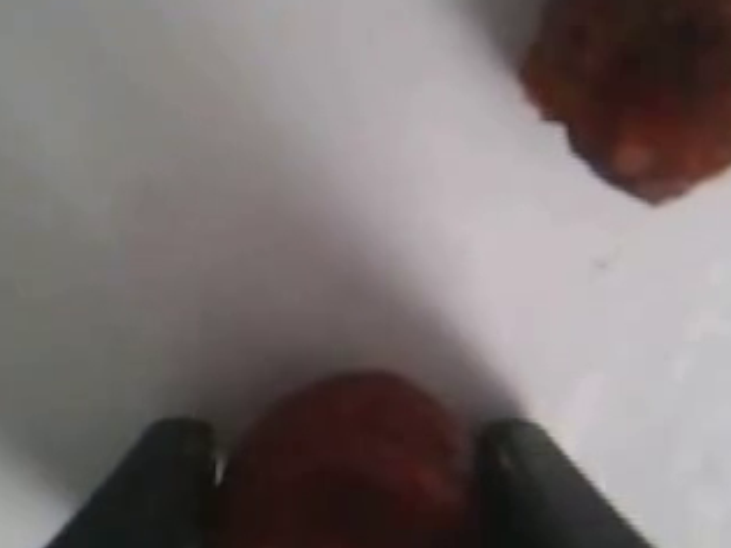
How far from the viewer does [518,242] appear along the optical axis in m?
0.12

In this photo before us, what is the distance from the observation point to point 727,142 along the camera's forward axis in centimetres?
9.0

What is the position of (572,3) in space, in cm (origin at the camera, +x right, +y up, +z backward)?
(1.7, 2.2, -9.4)

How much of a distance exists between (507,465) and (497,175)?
0.03 m

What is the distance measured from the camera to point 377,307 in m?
0.12

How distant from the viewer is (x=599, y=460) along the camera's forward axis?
0.12 m

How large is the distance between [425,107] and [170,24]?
2.6 cm

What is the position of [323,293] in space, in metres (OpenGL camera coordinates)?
(-0.004, -0.002, -0.117)

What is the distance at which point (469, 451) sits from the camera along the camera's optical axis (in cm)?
11.5

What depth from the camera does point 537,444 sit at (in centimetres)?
11.2

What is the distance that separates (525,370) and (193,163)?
40mm

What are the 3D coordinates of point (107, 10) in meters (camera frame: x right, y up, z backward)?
(-0.025, 0.025, -0.108)

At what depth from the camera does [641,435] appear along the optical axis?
122 mm

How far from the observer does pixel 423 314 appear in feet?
0.39

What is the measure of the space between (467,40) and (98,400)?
2.11 inches

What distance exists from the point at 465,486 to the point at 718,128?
0.04 meters

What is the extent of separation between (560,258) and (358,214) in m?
0.02

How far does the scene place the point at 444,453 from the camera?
0.11 meters
